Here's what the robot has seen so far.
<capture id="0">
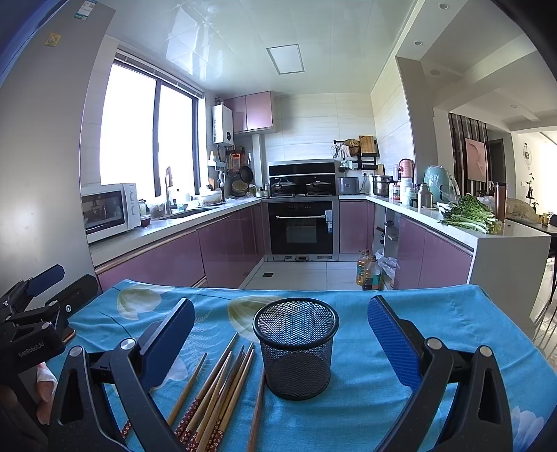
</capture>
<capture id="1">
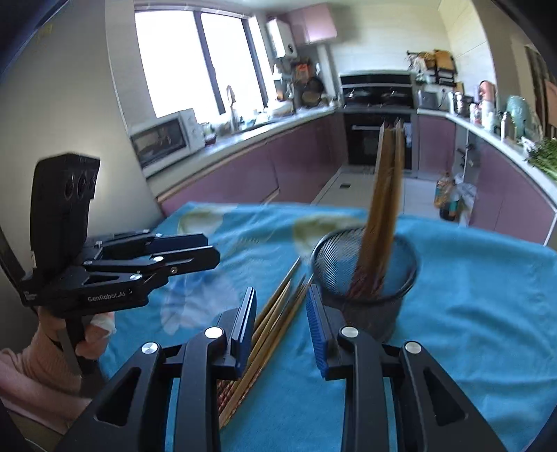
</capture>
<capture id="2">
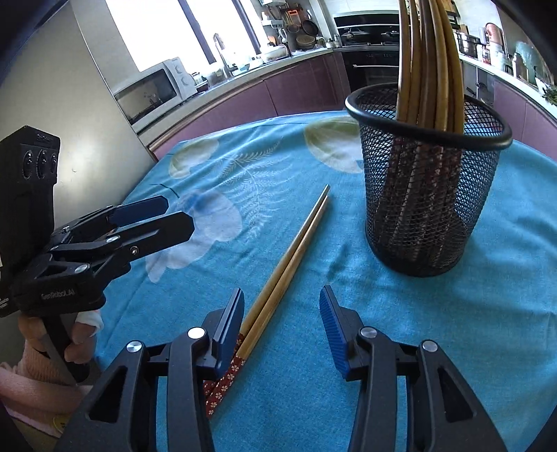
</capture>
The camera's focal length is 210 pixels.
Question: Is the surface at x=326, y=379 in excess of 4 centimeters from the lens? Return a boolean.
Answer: true

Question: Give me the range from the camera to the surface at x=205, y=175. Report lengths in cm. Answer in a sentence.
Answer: Looking through the camera, the surface at x=205, y=175 is about 28.6 centimeters away.

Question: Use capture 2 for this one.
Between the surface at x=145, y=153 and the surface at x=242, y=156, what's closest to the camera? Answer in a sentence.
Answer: Of the surface at x=145, y=153 and the surface at x=242, y=156, the shallower in depth is the surface at x=242, y=156.

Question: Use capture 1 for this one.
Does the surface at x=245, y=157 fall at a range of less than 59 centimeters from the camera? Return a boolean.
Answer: false

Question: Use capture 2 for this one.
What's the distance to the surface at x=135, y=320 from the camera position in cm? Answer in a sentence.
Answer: The camera sees the surface at x=135, y=320 at a depth of 16.1 centimeters.

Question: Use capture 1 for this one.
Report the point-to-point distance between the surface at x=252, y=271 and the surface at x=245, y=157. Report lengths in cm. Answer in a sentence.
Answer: The distance from the surface at x=252, y=271 to the surface at x=245, y=157 is 80.4 centimeters.

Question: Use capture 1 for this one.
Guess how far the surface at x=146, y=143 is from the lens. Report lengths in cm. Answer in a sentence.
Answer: Looking through the camera, the surface at x=146, y=143 is about 70.3 centimeters away.

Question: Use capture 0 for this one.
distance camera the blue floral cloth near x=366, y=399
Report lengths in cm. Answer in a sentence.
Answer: The picture puts the blue floral cloth near x=366, y=399 at a depth of 17.4 centimeters.

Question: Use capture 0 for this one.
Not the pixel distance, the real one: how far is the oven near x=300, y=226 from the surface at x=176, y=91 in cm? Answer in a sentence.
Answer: The direct distance between the oven near x=300, y=226 and the surface at x=176, y=91 works out to 210.3 centimeters.

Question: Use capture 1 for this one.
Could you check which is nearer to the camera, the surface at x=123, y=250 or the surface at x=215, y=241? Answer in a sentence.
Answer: Between the surface at x=123, y=250 and the surface at x=215, y=241, the one closer to the camera is the surface at x=123, y=250.

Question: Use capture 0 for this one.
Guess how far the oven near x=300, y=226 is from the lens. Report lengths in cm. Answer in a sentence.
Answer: Relative to the camera, the oven near x=300, y=226 sits at a depth of 242.6 centimeters.

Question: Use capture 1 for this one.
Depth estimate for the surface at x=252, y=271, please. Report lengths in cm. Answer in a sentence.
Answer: The range from the camera to the surface at x=252, y=271 is 30.8 centimeters.

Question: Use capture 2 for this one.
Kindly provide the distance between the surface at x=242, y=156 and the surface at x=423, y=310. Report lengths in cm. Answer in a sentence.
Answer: A straight line from the surface at x=242, y=156 to the surface at x=423, y=310 would be 26.8 centimeters long.

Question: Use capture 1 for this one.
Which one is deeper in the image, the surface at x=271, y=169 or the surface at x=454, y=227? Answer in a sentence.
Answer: Ranking the surface at x=454, y=227 and the surface at x=271, y=169 by depth, the farther comes out as the surface at x=271, y=169.

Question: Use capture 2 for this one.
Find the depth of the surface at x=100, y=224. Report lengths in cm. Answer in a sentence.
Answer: From the lens, the surface at x=100, y=224 is about 13.0 centimeters away.

